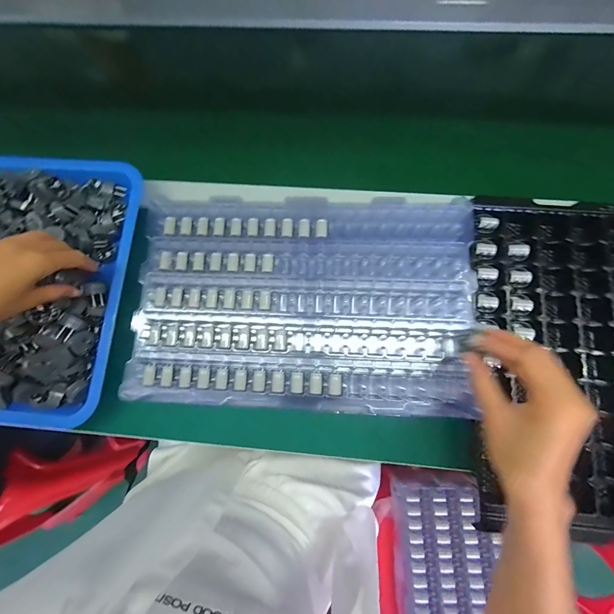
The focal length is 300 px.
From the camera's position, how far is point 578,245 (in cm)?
35.9

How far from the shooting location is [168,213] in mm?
359

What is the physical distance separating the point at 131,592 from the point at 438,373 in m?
0.293

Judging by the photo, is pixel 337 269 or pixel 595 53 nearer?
pixel 337 269

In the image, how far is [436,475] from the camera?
1.635ft

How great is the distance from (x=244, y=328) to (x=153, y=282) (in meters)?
0.117

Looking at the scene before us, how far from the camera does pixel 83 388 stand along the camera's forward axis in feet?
1.127

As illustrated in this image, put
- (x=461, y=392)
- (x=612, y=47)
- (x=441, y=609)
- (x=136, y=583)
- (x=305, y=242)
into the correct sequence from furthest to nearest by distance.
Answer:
(x=612, y=47), (x=441, y=609), (x=305, y=242), (x=461, y=392), (x=136, y=583)

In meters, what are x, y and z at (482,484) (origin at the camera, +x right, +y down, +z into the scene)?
(0.179, 0.181, 0.306)

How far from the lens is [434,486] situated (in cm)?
49.6

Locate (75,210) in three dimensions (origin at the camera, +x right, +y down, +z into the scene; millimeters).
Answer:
(-295, -123, 382)

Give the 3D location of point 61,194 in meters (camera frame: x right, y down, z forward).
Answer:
(-0.305, -0.140, 0.373)

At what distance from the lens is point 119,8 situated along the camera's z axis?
2.490 ft

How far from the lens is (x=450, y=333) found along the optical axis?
313 millimetres

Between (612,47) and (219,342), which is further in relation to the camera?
(612,47)

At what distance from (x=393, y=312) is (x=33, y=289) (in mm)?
360

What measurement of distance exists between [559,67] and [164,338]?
4.190 feet

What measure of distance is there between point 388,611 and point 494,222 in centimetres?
59.6

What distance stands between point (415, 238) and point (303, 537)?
39.2 centimetres

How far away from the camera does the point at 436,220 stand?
0.339m

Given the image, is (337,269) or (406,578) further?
(406,578)

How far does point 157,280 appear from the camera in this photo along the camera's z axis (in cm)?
33.8

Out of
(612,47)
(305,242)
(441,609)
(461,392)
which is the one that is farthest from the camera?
(612,47)
